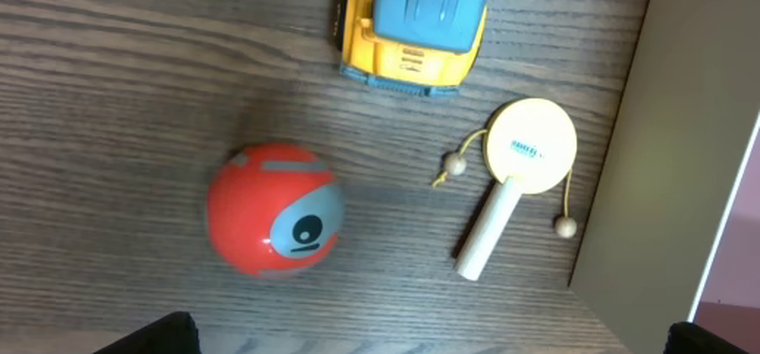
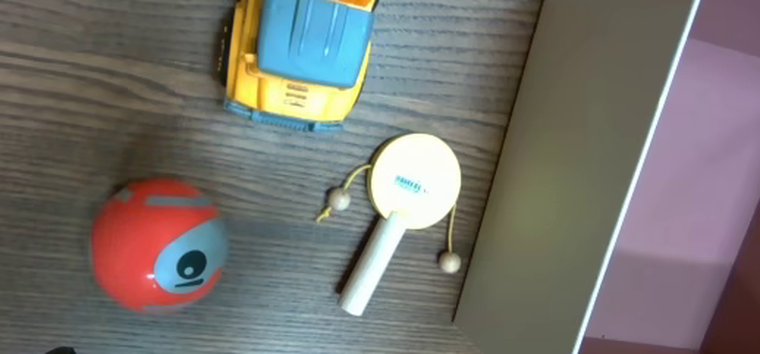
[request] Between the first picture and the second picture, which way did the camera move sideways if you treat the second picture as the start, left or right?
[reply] left
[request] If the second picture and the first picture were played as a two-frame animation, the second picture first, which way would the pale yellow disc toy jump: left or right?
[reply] right
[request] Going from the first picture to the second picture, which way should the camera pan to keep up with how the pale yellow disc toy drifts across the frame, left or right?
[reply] left
